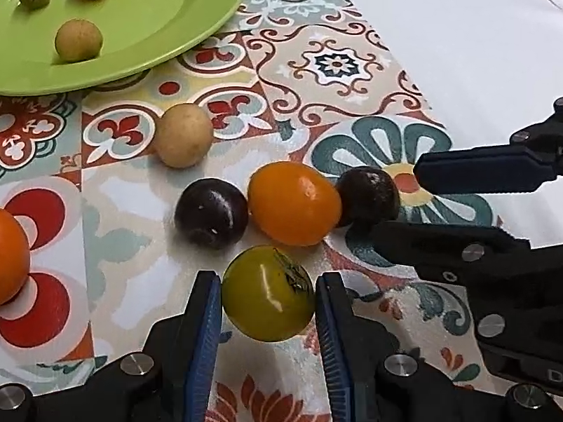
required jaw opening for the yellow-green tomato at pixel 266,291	2.8 cm
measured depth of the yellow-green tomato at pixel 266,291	11.6 cm
